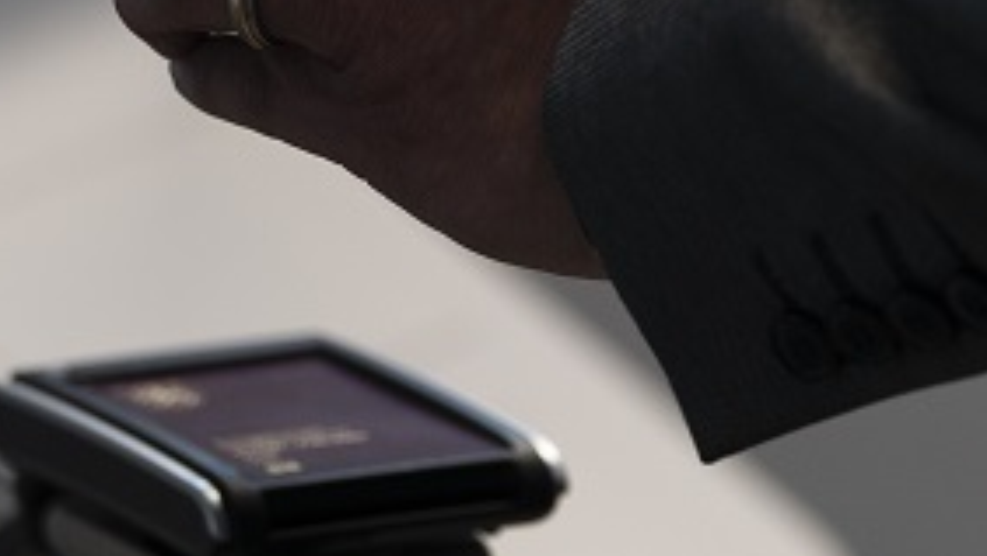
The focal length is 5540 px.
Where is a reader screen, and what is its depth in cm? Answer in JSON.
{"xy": [299, 417], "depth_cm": 116.2}
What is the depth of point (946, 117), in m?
0.931
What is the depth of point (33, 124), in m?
1.466
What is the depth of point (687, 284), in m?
0.982
